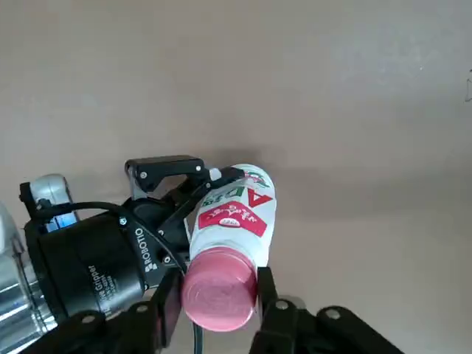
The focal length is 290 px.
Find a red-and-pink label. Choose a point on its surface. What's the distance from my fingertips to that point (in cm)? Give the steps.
Where the fingertips would meet: pixel (221, 278), depth ≈ 15.6 cm
Red-and-pink label: pixel (233, 214), depth ≈ 18.9 cm
Ahead = object depth - fingertip depth = 18.9 - 15.6 = 3.3 cm
Right of the fingertips ≈ 0.6 cm
Down from the fingertips ≈ -3.1 cm
Straight-line distance = √(ahead² + right² + down²) = √(3.3² + 0.6² + (-3.1)²) = 4.6 cm
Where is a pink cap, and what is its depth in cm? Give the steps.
Pixel: (220, 283)
Opposite edges: (212, 330), (227, 248)
Size in the image = √((227 - 212)² + (330 - 248)²) = 83 px
Real size ≈ 4.2 cm
Depth = focal length × real size / size in the image = 290 × 4.2 / 83 = 14.7 cm
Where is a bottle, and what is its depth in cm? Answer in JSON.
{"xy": [233, 230], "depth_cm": 17.5}
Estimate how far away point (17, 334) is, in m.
0.154
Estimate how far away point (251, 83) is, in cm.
30.8
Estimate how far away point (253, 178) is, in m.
0.268
